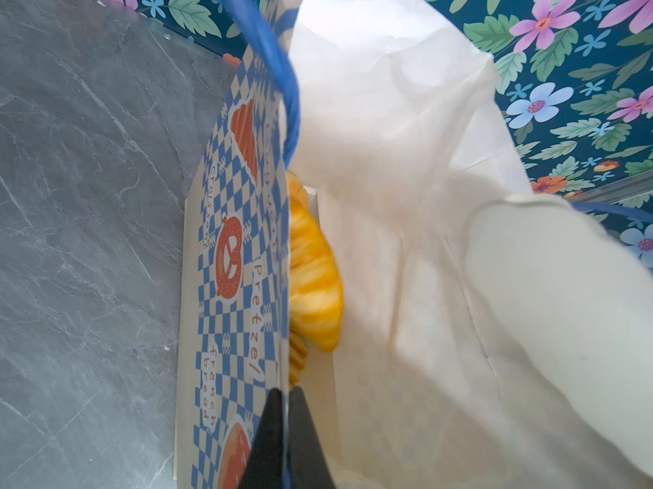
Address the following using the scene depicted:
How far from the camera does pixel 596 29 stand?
0.42 m

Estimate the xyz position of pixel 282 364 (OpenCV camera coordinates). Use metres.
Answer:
(-0.014, 0.034, 0.082)

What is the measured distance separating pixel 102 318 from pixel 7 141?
20.1cm

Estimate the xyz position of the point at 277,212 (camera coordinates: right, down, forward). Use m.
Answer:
(-0.017, -0.010, 0.088)

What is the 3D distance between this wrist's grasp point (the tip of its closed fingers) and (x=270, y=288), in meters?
0.04

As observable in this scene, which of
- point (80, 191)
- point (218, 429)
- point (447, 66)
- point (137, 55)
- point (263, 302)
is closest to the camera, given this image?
point (263, 302)

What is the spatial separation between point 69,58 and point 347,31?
0.37m

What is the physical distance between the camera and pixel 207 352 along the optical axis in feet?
0.54

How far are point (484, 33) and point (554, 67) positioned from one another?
0.13m

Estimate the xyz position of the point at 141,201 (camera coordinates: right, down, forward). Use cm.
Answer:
(-21.8, -4.8, 29.5)

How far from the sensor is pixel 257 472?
0.191ft

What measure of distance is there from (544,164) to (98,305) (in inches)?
33.27

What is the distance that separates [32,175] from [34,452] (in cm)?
24.4

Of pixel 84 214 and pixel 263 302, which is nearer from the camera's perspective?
pixel 263 302

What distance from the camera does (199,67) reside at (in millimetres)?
394

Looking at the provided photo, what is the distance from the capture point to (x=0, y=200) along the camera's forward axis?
226mm

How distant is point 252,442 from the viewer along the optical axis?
67 mm

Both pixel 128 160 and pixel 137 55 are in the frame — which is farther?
pixel 137 55

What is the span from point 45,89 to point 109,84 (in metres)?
0.07

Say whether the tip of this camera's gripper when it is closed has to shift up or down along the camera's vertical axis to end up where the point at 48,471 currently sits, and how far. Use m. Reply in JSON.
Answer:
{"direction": "down", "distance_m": 0.129}

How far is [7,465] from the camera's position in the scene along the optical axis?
0.19m

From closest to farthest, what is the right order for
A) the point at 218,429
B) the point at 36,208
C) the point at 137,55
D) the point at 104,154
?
the point at 218,429, the point at 36,208, the point at 104,154, the point at 137,55

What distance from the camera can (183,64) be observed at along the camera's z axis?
379mm

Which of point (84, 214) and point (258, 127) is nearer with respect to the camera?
point (258, 127)

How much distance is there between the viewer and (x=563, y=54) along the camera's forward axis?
1.474ft

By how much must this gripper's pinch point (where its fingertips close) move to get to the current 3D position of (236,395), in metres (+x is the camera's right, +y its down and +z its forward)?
(-0.027, 0.012, 0.025)

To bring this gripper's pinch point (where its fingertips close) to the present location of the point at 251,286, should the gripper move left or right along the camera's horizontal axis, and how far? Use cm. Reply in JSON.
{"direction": "left", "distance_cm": 1.8}
